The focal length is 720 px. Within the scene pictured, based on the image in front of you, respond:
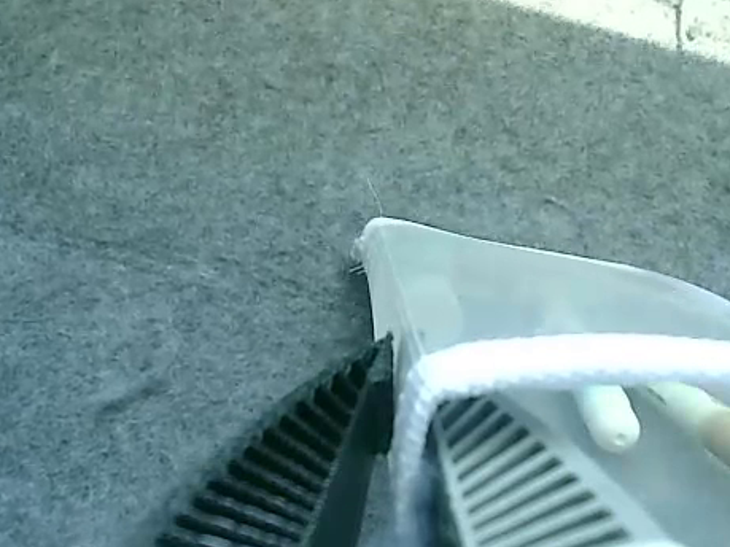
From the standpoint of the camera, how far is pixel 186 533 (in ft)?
0.292

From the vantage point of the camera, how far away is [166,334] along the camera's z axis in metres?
0.309

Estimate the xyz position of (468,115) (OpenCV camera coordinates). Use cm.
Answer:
(4.9, -7.5, 33.5)

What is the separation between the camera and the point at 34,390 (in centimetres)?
30.4

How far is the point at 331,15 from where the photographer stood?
0.349 m

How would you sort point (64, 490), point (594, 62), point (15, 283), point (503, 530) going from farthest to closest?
point (594, 62) → point (15, 283) → point (64, 490) → point (503, 530)

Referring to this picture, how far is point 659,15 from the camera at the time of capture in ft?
1.146

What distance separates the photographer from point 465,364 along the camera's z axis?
0.360 ft

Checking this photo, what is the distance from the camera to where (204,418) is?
30.0 cm

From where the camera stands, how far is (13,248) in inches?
12.59

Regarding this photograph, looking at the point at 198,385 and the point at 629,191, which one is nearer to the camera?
the point at 198,385

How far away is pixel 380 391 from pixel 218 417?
0.187 meters

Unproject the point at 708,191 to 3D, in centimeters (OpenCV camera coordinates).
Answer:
(16.0, -3.8, 32.5)

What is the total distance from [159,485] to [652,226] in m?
0.238

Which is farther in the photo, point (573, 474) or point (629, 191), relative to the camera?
point (629, 191)

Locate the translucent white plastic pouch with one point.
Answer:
[544, 294]

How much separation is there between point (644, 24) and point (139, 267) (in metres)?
0.267

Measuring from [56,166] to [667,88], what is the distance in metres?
0.286
